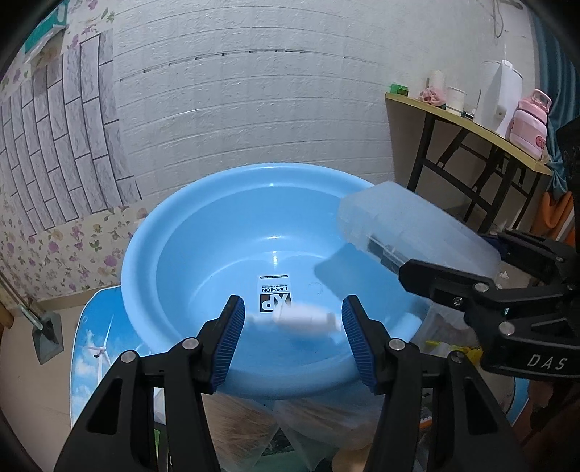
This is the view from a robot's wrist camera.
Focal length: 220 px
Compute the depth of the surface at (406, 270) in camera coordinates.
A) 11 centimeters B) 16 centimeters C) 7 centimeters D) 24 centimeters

A)

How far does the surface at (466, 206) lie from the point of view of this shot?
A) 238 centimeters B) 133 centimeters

B)

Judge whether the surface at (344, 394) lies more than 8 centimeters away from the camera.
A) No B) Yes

B)

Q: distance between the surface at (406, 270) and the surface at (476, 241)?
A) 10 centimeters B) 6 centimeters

B)

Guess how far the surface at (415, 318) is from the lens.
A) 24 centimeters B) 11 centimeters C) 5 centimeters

B)

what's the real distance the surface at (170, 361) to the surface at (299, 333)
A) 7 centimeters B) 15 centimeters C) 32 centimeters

B)

